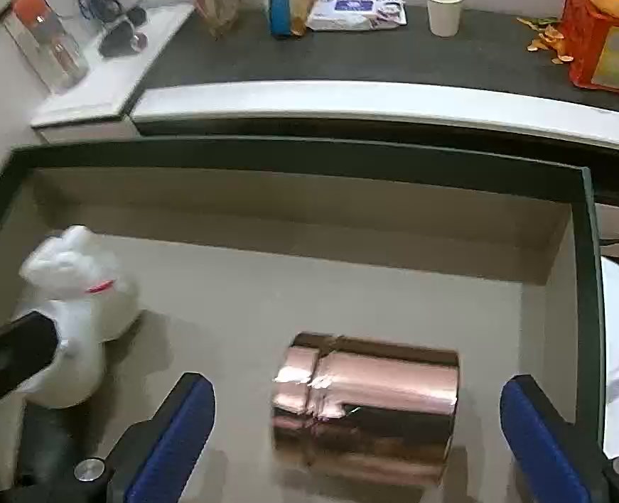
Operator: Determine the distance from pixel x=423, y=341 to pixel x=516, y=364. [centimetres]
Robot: Roughly 3.9 cm
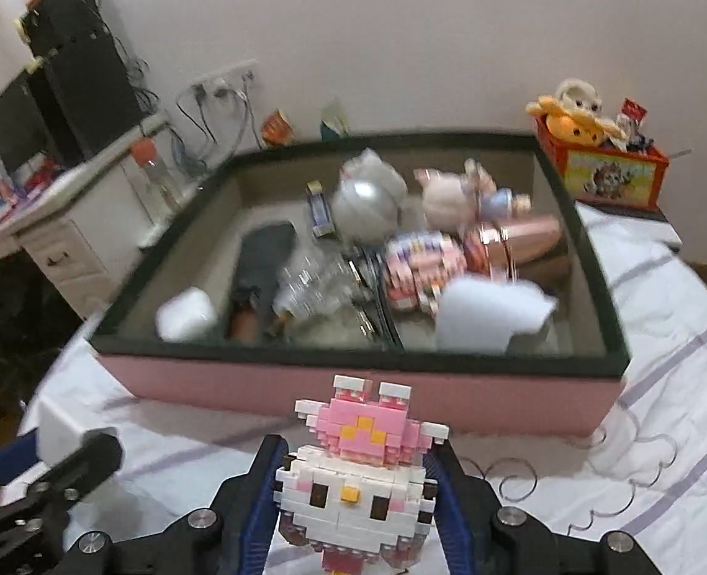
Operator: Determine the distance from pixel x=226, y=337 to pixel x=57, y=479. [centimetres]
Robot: Roughly 13.7 cm
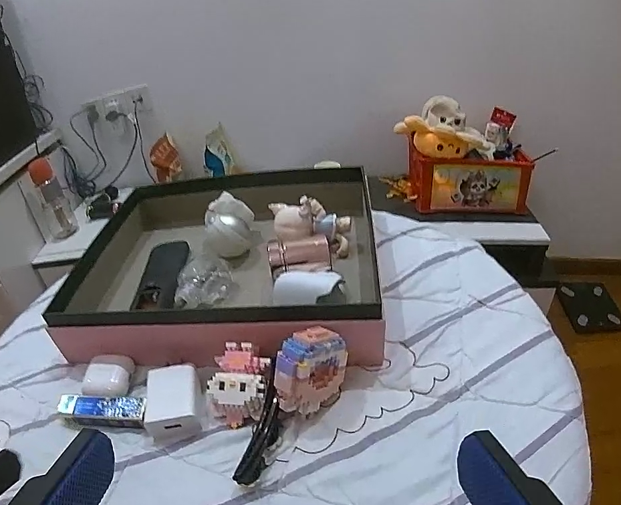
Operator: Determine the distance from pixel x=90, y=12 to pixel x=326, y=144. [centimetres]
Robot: Roughly 87.0 cm
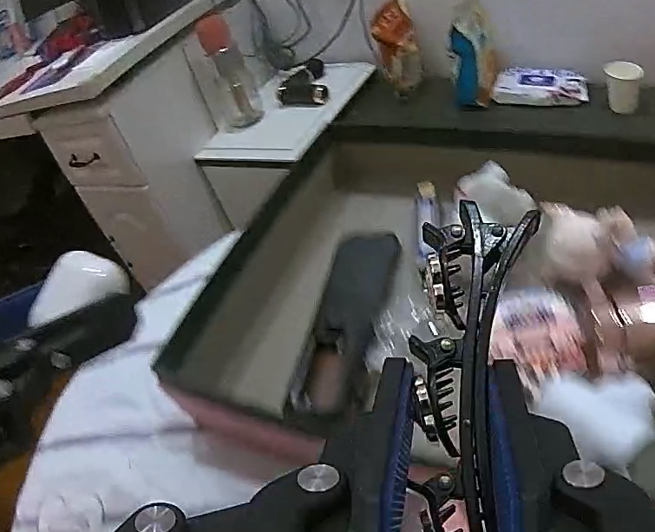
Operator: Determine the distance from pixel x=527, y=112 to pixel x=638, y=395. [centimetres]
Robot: Roughly 89.9 cm
